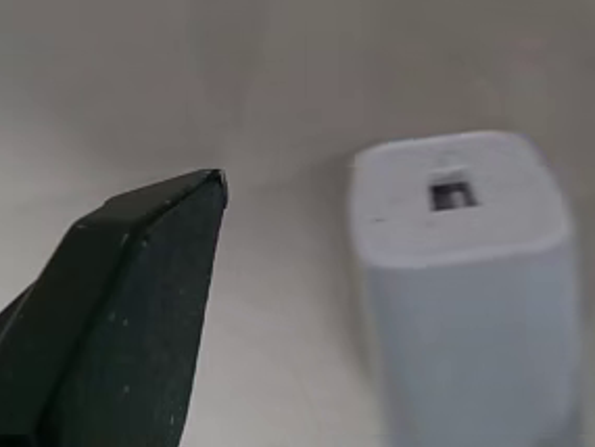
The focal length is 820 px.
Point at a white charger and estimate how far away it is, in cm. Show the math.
Location: (468, 322)
Edge pixels: (378, 394), (580, 360)
Span in the image = sqrt((580 - 378)^2 + (394 - 360)^2) = 205 px
Physical span ≈ 2.3 cm
Depth = focal length * physical span / span in the image = 820 * 2.3 / 205 = 9.2 cm
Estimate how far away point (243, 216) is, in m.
0.110
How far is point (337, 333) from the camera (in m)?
0.114
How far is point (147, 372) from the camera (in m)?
0.075
